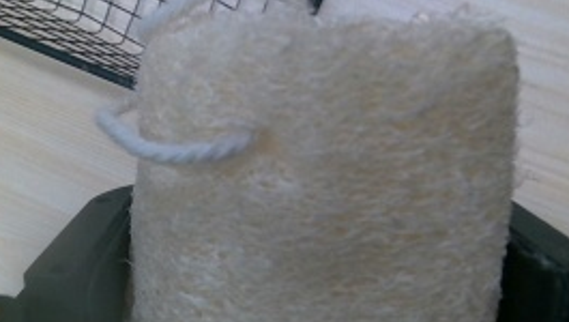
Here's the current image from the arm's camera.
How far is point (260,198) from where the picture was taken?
60 mm
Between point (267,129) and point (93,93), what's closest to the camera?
point (267,129)
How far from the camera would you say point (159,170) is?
64 mm
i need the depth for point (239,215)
61 mm
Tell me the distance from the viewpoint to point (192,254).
64 mm
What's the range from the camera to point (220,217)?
62 mm
